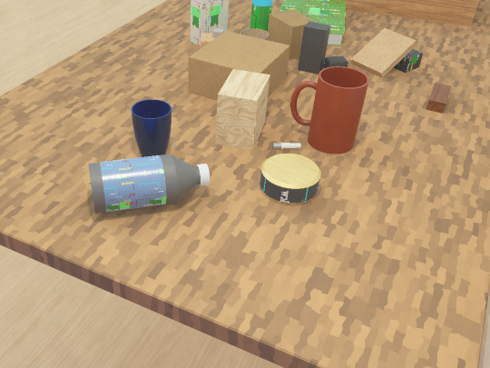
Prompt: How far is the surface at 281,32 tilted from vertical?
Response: 0°

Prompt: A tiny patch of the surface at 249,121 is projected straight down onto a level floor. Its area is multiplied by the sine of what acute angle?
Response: 0°

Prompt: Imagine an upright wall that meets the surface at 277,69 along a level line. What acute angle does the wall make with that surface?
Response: 0°

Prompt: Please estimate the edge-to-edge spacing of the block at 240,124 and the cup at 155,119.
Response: 3.0 inches

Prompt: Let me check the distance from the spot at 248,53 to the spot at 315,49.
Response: 6.2 inches

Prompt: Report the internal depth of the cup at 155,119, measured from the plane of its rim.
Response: 3.0 inches

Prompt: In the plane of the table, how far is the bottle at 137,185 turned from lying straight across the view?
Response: 17°

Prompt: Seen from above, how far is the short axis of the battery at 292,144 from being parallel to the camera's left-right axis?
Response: 80°

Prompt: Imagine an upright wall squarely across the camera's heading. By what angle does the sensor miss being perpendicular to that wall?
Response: 54°

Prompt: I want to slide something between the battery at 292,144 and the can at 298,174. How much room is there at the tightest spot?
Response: 2.2 inches

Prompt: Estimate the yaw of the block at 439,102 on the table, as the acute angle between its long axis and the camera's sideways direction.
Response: 68°

